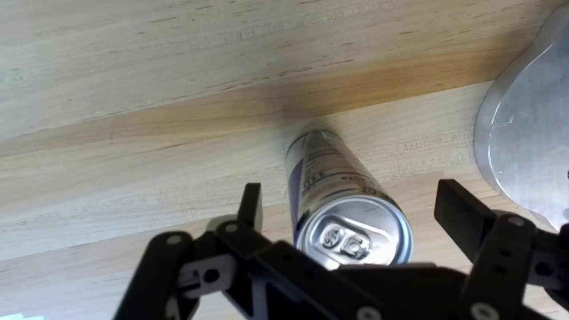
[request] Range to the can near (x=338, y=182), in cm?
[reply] approx. 14.7 centimeters
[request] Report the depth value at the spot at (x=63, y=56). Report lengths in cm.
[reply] approx. 23.1 centimeters
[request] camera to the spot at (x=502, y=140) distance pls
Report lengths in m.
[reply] approx. 0.251 meters
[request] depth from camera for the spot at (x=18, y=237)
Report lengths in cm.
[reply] approx. 27.0 centimeters
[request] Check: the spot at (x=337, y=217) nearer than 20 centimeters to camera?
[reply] yes
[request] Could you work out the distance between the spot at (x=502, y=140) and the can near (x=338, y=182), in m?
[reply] approx. 0.177 meters
